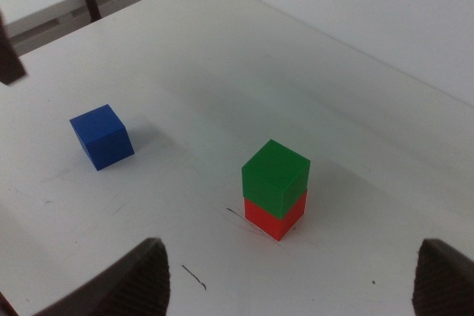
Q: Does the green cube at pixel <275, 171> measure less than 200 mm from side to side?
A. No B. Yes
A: B. Yes
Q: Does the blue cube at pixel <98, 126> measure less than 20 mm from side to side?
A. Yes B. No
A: B. No
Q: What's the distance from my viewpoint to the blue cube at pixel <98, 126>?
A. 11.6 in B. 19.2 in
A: B. 19.2 in
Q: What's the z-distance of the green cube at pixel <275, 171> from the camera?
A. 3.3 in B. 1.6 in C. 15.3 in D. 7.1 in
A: C. 15.3 in
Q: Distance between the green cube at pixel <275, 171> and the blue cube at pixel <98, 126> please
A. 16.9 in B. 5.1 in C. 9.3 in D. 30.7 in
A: C. 9.3 in
